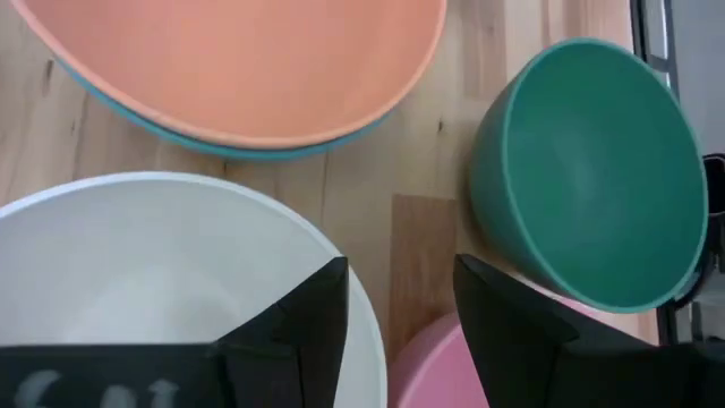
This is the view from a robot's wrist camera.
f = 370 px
3D dist the spot at (479, 303) to the cyan-blue bowl seen at (252, 153) = 8.7 cm.
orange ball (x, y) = No orange ball visible.
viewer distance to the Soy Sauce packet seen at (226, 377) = Not found.
pixel of the white bowl = (147, 282)
